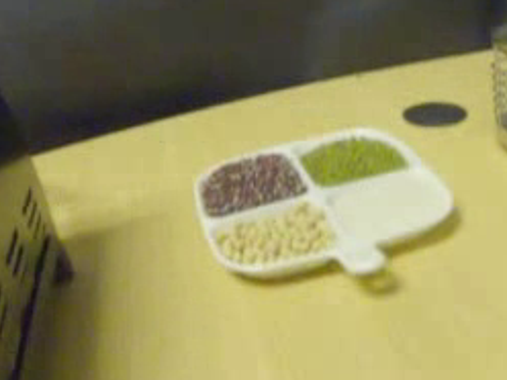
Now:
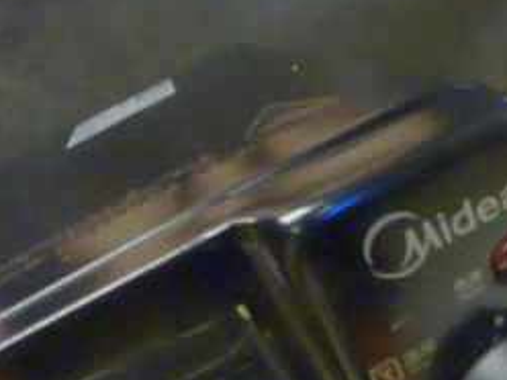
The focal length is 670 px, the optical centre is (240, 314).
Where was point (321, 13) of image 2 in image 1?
out of view
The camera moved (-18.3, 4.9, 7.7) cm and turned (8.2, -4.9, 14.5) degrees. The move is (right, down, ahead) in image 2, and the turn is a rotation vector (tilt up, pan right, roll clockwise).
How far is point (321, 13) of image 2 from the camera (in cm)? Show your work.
Match in image 1: out of view, so can't triangulate
Estimated depth: about 53.5 cm
